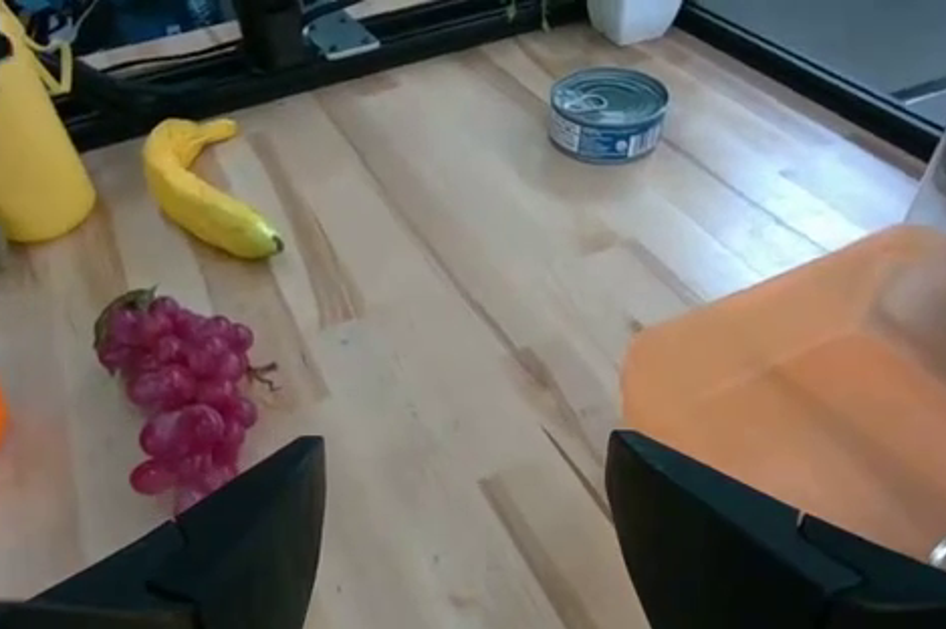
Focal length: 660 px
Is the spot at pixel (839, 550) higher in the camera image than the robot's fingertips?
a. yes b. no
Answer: b
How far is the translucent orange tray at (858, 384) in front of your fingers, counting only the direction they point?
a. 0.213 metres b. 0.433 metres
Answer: a
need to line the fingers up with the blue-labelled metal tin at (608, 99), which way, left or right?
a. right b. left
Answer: a
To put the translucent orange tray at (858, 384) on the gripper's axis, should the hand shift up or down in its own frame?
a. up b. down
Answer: b
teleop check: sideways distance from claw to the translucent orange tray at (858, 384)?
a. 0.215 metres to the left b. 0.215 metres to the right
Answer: b
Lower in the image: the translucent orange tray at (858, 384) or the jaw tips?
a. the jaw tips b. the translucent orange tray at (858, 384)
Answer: a
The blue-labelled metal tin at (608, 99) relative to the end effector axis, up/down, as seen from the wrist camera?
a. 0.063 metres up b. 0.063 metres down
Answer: a
